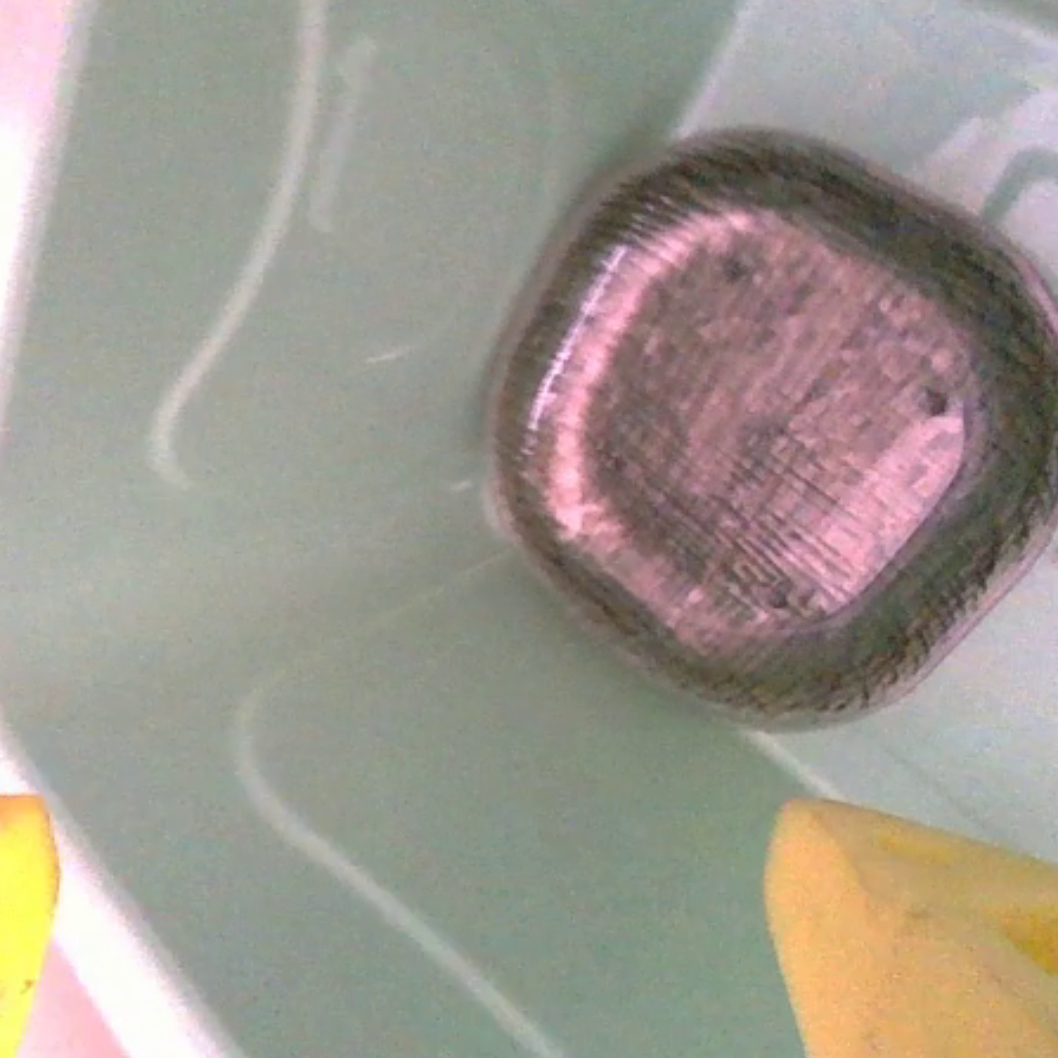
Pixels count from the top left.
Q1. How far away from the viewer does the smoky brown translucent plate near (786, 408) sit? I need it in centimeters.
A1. 25.1 cm

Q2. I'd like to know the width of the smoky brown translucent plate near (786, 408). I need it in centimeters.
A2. 15.0 cm

